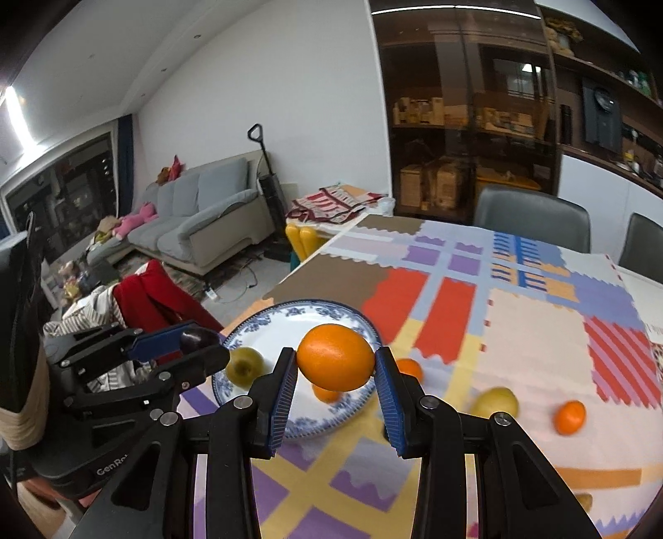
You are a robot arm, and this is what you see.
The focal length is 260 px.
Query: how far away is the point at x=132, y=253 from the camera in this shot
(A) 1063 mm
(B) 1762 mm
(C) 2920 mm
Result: C
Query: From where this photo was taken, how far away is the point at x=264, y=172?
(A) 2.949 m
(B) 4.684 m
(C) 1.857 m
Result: C
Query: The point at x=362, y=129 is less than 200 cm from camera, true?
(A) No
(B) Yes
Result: B
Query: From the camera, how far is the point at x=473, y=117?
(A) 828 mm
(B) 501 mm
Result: A
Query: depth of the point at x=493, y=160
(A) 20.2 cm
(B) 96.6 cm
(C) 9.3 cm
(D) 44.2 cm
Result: B
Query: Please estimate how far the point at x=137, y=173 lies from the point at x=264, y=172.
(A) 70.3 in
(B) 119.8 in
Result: B
